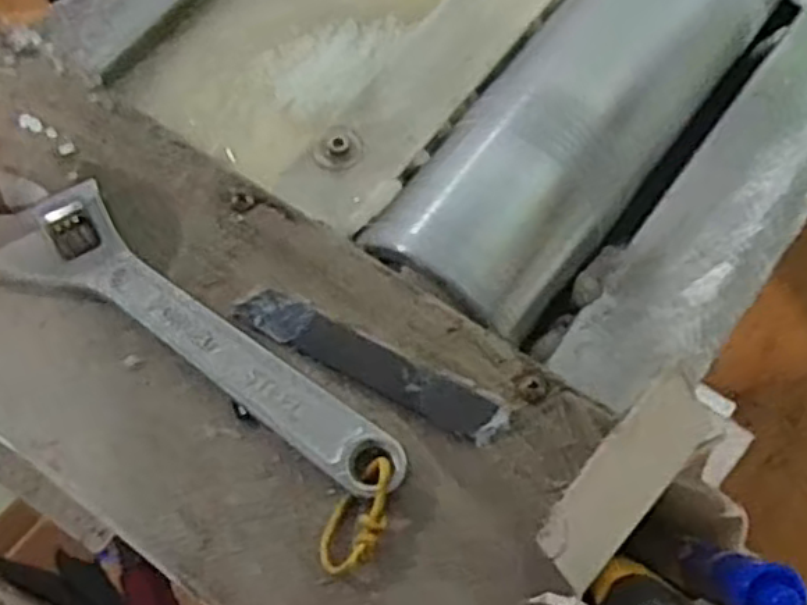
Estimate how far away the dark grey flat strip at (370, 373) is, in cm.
30.5
